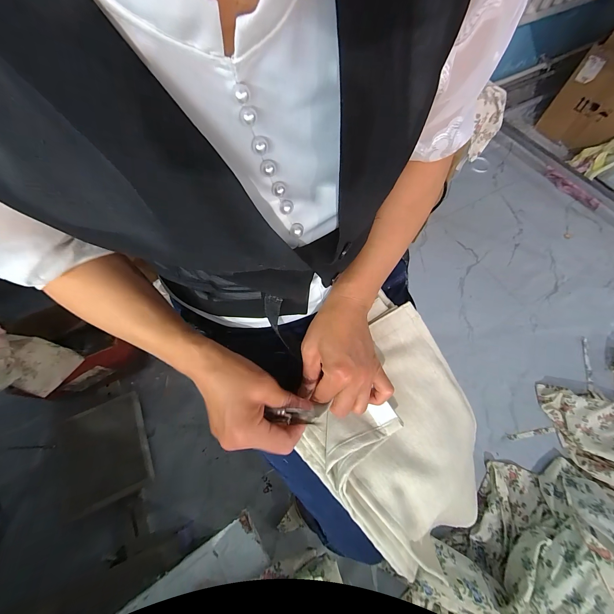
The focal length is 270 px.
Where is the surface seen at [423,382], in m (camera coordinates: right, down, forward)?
(0.152, 0.099, 0.356)

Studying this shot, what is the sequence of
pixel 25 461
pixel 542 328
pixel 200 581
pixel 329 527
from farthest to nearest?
pixel 542 328 → pixel 25 461 → pixel 200 581 → pixel 329 527

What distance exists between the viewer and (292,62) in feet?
0.456

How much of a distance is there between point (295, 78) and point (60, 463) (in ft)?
3.450

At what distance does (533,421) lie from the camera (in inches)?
30.83

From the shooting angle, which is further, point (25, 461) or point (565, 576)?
point (25, 461)

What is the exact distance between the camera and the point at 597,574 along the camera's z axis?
0.559 metres

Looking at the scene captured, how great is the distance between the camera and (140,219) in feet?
0.548

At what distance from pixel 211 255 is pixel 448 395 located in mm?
348

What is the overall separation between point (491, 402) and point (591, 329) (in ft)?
1.322

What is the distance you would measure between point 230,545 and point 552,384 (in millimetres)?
926

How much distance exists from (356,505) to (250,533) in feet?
0.800

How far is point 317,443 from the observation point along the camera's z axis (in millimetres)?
322

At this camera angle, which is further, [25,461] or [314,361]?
[25,461]

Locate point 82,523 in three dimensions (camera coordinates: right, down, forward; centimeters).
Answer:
(-55.8, 53.8, 67.5)

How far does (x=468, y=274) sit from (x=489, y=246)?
197 millimetres

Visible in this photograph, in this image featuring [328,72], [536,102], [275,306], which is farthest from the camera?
[536,102]

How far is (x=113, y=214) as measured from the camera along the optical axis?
0.164 metres

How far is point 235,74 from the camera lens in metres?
0.136

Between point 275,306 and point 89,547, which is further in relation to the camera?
point 89,547

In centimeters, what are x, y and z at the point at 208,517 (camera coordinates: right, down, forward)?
(-26.1, 55.8, 72.1)

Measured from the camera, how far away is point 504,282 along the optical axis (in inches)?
39.59

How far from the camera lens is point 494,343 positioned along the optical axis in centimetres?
90.0
